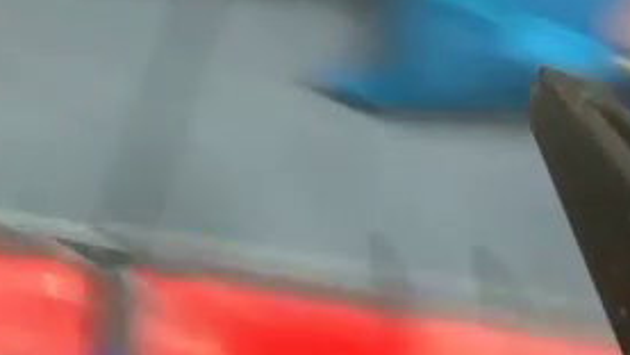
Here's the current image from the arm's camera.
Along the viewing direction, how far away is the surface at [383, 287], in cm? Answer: About 20.7 cm.
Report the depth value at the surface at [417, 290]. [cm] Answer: About 20.7 cm.
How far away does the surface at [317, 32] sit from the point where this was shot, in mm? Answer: About 270 mm.
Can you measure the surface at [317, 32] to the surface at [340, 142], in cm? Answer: About 5.3 cm.
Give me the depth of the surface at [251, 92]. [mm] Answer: About 248 mm.
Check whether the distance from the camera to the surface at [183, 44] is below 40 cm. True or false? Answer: True.
